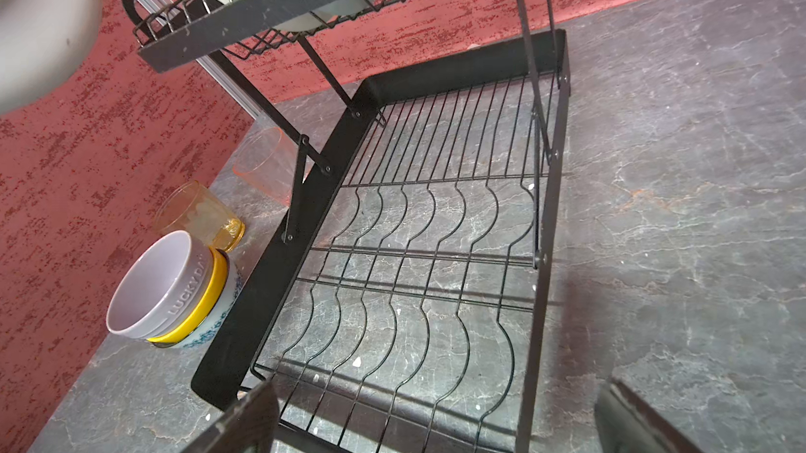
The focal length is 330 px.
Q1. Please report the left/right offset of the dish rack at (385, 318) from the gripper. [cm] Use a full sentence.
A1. With respect to the gripper tips, the lateral displacement of the dish rack at (385, 318) is 4.4 cm left.

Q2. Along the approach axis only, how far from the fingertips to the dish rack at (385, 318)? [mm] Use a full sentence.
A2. Looking down the gripper's axis, the fingertips are behind the dish rack at (385, 318) by 185 mm.

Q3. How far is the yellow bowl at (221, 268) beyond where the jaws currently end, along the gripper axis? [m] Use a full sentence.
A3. The remaining forward travel before the fingers are even with the yellow bowl at (221, 268) is 0.255 m.

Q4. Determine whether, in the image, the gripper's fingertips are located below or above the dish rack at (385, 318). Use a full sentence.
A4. The gripper's fingertips appear below the dish rack at (385, 318) in the image.

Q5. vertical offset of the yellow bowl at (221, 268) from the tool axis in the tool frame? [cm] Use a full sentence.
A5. The gripper's vertical error to the yellow bowl at (221, 268), expressed in its own frame, is 13.6 cm down.

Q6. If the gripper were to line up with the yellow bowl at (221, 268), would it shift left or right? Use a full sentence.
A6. Relative to my fingers, the yellow bowl at (221, 268) is on my left.

